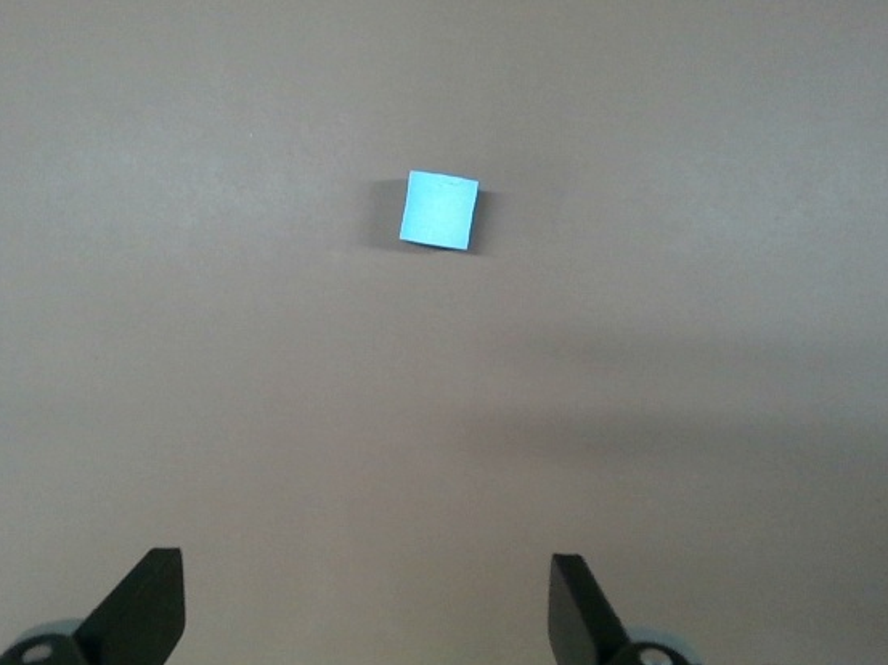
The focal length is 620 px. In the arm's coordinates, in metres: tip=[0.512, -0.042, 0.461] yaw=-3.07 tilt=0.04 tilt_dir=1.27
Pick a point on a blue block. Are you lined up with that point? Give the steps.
Blue block: at (442, 212)
Where the gripper would land: (403, 359)
Error right in the picture ≈ 0.038 m
Error up in the picture ≈ 0.137 m
Picture right, in the arm's axes = (cos(yaw), sin(yaw)) = (cos(-3.07), sin(-3.07)) = (-0.997, -0.072)
Picture up, in the arm's axes = (-sin(yaw), cos(yaw)) = (0.072, -0.997)
Move = error right · picture right + error up · picture up = 0.038 · (-0.997, -0.072) + 0.137 · (0.072, -0.997) = (-0.028, -0.139) m
Target = tip + move = (0.512, -0.042) + (-0.028, -0.139) = (0.484, -0.181) m
Distance to move = √((-0.028)² + (-0.139)²) = 0.142 m
Lined up (within 0.02 m)? 0.142 ≥ 0.02, so no
